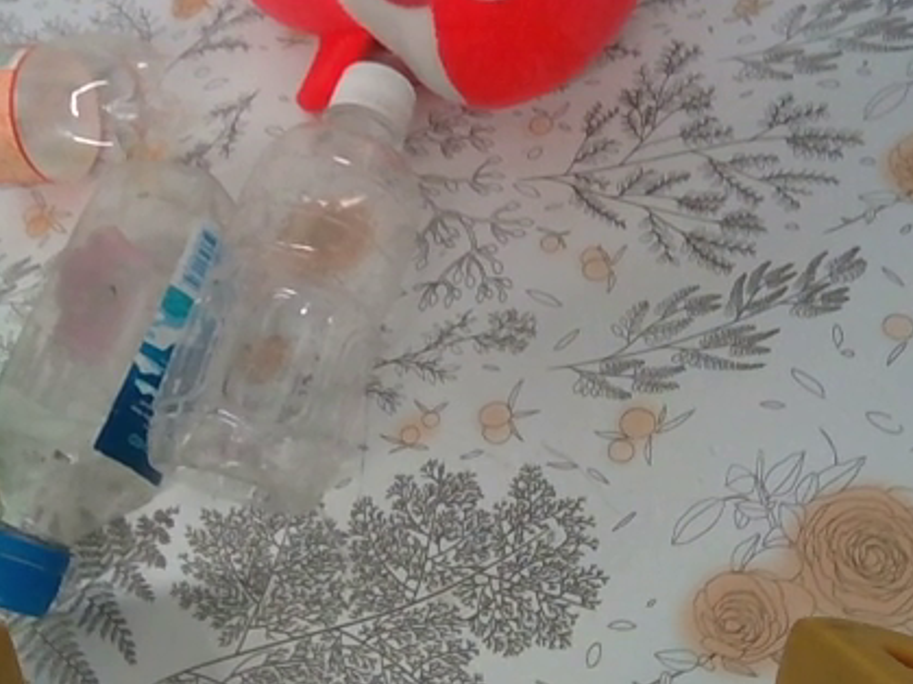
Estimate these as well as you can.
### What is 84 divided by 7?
84 divided by 7 is 12.

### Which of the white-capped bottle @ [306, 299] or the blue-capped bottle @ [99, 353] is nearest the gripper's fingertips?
the white-capped bottle

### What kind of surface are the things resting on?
A white surface with a floral and leaf print

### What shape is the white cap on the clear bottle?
It is a short cylinder.

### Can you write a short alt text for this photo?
Clear plastic bottles and a red and white plush-looking object lie on a floral-patterned surface.

